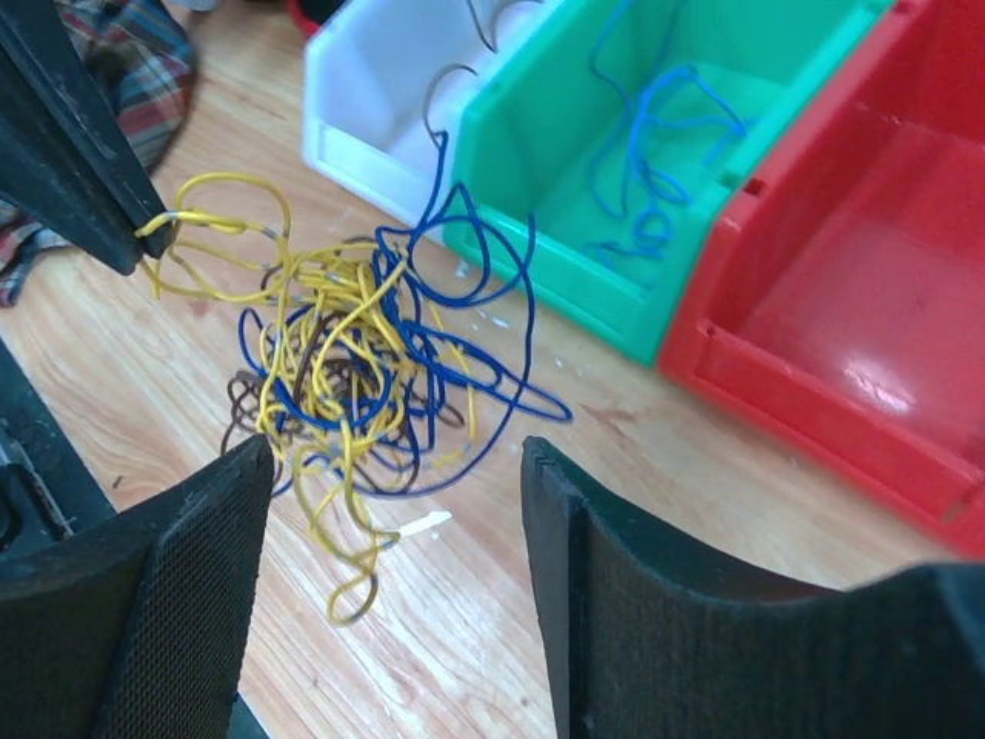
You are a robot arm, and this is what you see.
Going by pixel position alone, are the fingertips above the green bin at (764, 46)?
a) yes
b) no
b
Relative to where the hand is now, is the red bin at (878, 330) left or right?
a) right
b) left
a
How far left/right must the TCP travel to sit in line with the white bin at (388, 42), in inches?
left: 0.6 inches
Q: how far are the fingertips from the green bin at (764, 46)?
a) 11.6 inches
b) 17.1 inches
a
